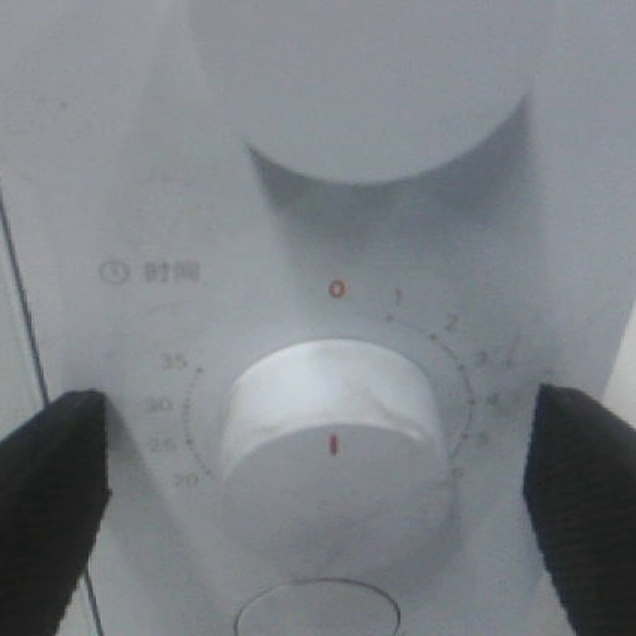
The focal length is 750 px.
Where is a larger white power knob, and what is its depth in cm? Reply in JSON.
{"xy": [371, 38], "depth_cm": 7.5}
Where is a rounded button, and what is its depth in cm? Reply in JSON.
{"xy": [317, 612], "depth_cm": 16.0}
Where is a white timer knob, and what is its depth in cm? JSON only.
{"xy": [338, 435], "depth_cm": 10.7}
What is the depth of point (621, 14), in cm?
9.2
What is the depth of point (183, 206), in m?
0.10
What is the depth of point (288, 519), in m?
0.12
